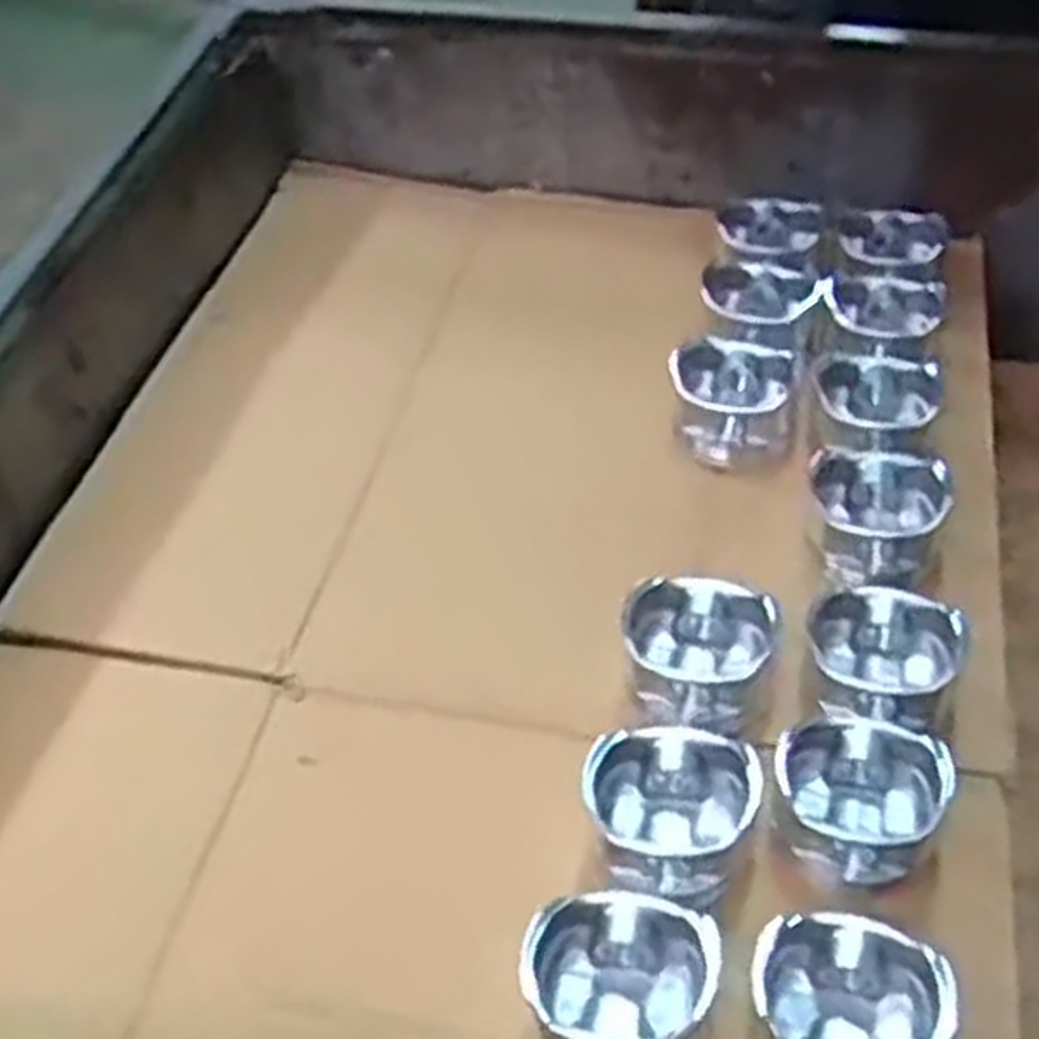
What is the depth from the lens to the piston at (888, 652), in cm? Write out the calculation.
Edges: (806, 627), (965, 663)
Real size across the view: about 8.1 cm
Size in pixels = sqrt((965 - 806)^2 + (663 - 627)^2) = 163 px
Focal length: about 1250 px
Distance from the camera = focal length * real size / size in pixels = 1250 * 8.1 / 163 = 62.1 cm
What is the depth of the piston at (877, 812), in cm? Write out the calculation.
Edges: (773, 780), (959, 780)
Real size across the view: about 8.3 cm
Size in pixels = 959 - 773 = 186 px
Distance from the camera = focal length * real size / size in pixels = 1250 * 8.3 / 186 = 55.8 cm
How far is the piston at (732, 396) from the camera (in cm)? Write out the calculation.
Edges: (732, 340), (732, 471)
Real size across the view: about 8.0 cm
Size in pixels = 471 - 340 = 131 px
Distance from the camera = focal length * real size / size in pixels = 1250 * 8.0 / 131 = 76.3 cm
